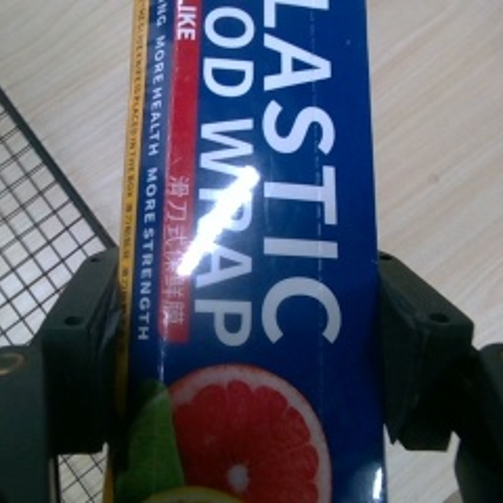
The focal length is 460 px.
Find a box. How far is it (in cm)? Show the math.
Pixel: (250, 269)
Edges: (122, 251), (376, 251)
Size in pixels = 376 − 122 = 254 px
Actual size ≈ 4.8 cm
Distance from the camera = focal length × actual size ÷ size in pixels = 460 × 4.8 ÷ 254 = 8.7 cm
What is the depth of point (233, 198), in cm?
8.5
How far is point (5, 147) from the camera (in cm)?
26.5
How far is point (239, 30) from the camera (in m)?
0.094
